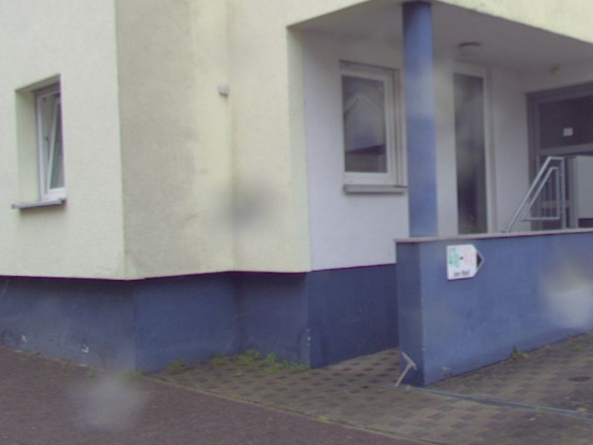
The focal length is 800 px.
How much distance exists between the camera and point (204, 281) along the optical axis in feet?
27.2

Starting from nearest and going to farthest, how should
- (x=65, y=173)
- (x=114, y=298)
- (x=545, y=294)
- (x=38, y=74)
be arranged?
(x=545, y=294), (x=114, y=298), (x=38, y=74), (x=65, y=173)

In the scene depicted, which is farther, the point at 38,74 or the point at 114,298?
the point at 38,74

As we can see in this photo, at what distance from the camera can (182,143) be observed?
8.03 m

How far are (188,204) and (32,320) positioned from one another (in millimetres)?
2804

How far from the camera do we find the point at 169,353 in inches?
317

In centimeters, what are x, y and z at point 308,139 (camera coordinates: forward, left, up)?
(764, -13, 76)

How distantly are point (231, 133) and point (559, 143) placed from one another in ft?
14.8

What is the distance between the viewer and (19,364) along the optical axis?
9.42 meters

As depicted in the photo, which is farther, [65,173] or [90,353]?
[65,173]

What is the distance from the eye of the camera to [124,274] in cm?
767

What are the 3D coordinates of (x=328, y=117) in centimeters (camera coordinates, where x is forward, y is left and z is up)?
(784, -33, 99)

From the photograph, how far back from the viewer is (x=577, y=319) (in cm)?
788

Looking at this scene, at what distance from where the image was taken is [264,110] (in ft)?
25.7

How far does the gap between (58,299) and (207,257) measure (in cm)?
191

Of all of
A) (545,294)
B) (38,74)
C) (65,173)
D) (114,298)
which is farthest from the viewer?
(65,173)

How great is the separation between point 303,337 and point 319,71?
246 cm

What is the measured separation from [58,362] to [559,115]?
6451 mm

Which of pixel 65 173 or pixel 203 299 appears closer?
pixel 203 299

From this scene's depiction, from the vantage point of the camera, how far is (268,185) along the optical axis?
7.77 metres

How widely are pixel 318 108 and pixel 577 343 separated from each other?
11.5 ft

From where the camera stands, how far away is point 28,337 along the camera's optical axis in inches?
384

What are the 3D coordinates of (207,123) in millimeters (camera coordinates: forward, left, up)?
(8215, 841, 949)
